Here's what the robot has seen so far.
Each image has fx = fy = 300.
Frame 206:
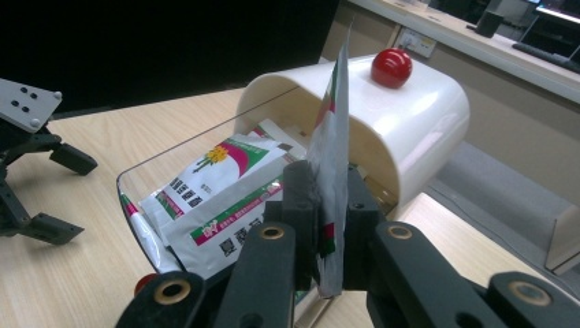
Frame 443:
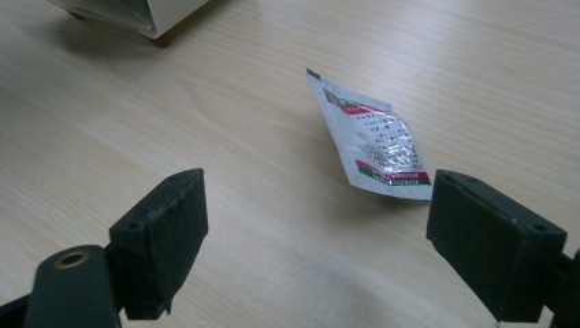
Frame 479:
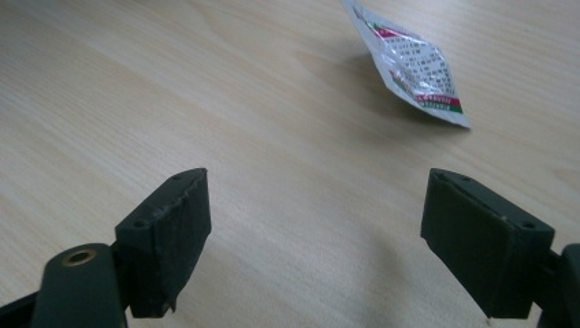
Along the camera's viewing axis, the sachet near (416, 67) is 6.1 inches out.
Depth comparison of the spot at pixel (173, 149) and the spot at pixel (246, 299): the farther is the spot at pixel (173, 149).
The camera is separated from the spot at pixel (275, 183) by 5.1 inches.
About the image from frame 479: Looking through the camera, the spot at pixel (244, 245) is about 4.6 inches away.
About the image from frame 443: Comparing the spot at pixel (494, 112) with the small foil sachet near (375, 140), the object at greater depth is the spot at pixel (494, 112).
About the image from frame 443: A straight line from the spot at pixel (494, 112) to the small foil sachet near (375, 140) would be 4.1 inches long.
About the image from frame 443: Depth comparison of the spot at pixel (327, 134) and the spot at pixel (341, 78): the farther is the spot at pixel (341, 78).
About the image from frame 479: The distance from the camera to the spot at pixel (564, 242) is 4.9 inches.
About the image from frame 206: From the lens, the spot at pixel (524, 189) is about 73.9 inches away.
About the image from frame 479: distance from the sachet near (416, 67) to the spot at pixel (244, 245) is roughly 4.9 inches
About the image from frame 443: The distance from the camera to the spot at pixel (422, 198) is 6.3 inches.
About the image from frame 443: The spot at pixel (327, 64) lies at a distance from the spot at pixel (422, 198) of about 5.0 inches.
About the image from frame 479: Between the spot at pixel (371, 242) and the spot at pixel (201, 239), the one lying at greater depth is the spot at pixel (371, 242).
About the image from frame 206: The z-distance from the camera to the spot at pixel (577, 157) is 46.5 inches.
